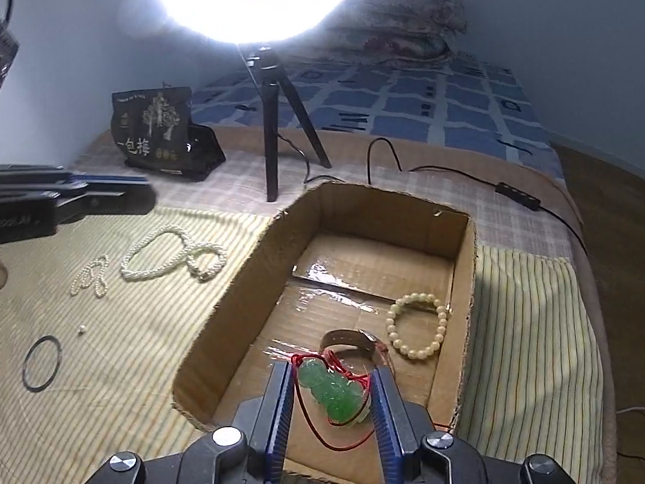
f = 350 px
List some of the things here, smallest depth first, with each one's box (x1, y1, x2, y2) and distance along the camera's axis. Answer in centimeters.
brown leather bracelet: [320, 329, 396, 376], 27.0 cm
white pearl necklace: [386, 293, 448, 360], 30.5 cm
white pearl necklace: [69, 255, 110, 299], 37.1 cm
white pearl necklace: [120, 224, 228, 283], 37.9 cm
black snack bag: [111, 87, 226, 181], 46.8 cm

